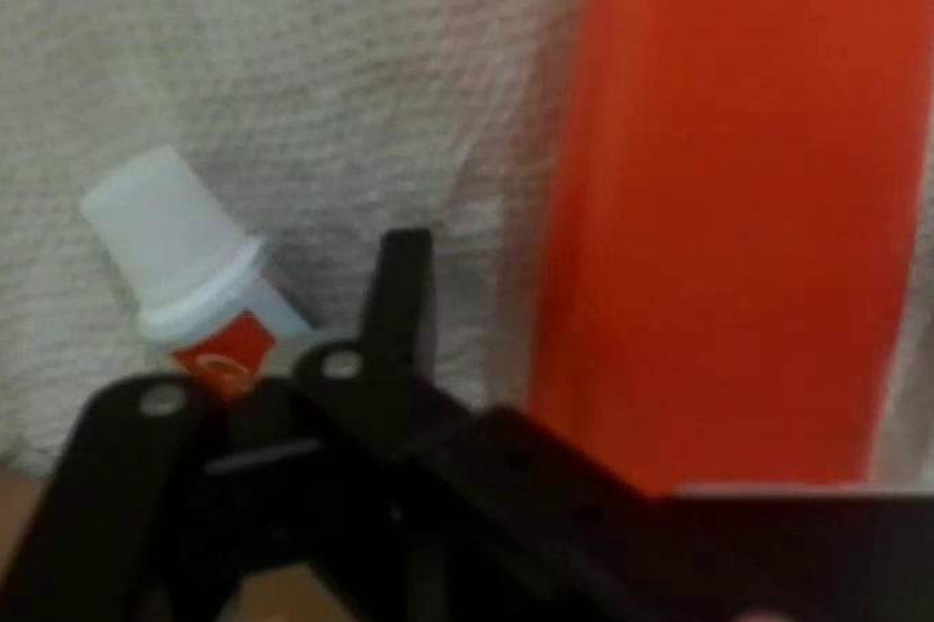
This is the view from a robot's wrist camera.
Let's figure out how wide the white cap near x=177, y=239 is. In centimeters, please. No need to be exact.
2 centimeters.

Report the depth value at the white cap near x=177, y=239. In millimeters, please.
158 millimeters.

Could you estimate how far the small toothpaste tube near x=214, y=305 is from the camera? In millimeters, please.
155 millimeters.

